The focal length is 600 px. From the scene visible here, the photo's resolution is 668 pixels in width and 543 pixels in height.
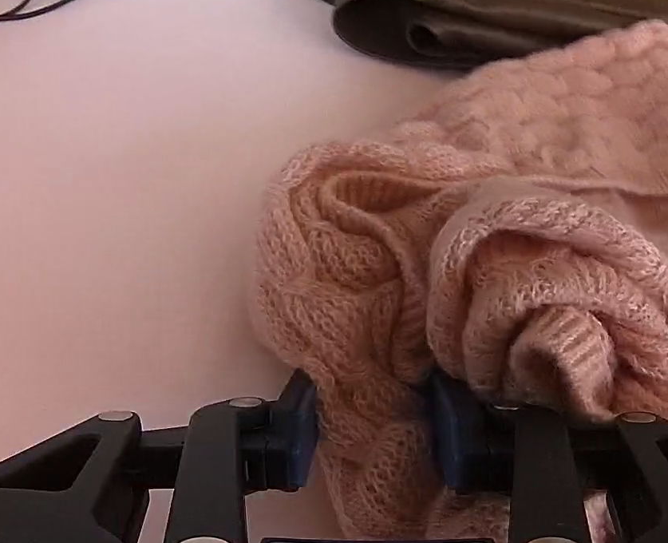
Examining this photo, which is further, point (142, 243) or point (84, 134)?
point (84, 134)

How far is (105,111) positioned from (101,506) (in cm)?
21.6

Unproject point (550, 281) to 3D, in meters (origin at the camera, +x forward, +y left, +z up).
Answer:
(0.107, -0.041, -0.002)

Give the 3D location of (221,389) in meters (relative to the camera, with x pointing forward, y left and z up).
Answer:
(0.167, 0.033, -0.034)

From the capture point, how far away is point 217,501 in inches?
2.90

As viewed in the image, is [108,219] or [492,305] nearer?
[492,305]

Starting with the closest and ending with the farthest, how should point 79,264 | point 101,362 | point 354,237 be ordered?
point 354,237 → point 101,362 → point 79,264

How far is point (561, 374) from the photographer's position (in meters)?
0.101

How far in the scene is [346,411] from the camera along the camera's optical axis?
5.23 inches

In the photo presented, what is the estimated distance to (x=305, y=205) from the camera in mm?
150

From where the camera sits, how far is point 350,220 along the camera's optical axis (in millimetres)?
147

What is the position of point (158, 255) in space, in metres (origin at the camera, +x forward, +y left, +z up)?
(0.198, 0.060, 0.005)

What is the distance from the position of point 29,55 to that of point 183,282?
0.184 metres

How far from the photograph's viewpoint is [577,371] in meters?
0.099

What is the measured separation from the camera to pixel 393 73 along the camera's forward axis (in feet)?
0.983

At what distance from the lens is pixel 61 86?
0.258 m

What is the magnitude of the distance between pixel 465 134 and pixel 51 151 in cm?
16.7

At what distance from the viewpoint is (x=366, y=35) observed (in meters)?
0.306

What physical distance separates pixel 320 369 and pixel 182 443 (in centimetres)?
4.7

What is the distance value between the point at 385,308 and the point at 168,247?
0.312 feet

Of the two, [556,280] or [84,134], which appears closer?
[556,280]

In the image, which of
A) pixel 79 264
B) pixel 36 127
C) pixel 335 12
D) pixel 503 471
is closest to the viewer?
pixel 503 471
